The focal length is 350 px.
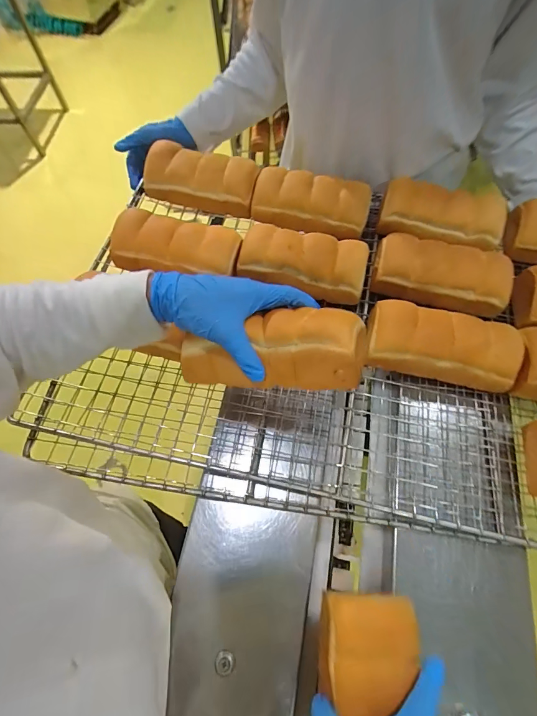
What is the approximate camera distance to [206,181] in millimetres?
604

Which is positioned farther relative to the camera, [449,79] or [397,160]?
[397,160]

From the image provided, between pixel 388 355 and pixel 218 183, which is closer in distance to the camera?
pixel 388 355

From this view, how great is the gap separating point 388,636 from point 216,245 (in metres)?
0.511

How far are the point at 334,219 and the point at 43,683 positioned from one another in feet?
2.040

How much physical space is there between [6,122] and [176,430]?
2482mm

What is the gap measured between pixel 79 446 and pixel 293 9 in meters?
0.637

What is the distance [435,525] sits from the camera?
0.415 m

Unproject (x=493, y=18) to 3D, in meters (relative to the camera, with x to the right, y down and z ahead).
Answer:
(0.275, -0.414, 0.429)

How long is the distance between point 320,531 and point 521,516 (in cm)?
24.0

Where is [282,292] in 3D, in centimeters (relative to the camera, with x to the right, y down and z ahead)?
(1.5, -7.0, 37.0)

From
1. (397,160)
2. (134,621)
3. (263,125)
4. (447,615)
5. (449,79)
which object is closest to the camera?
(134,621)

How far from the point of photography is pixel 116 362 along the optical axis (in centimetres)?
50.6

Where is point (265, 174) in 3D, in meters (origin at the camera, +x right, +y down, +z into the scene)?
(-0.005, -0.307, 0.588)

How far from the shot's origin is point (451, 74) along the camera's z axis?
1.627 feet

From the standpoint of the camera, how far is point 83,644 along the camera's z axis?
0.831 feet

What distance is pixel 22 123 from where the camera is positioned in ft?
6.550

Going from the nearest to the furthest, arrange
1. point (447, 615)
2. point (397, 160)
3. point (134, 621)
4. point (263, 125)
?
point (134, 621) < point (447, 615) < point (397, 160) < point (263, 125)

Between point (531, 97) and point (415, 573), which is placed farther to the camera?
point (531, 97)

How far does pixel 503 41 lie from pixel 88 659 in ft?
2.781

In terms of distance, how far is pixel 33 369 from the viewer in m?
0.356

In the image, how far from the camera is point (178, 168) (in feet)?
2.044

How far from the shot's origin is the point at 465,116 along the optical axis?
0.545 metres
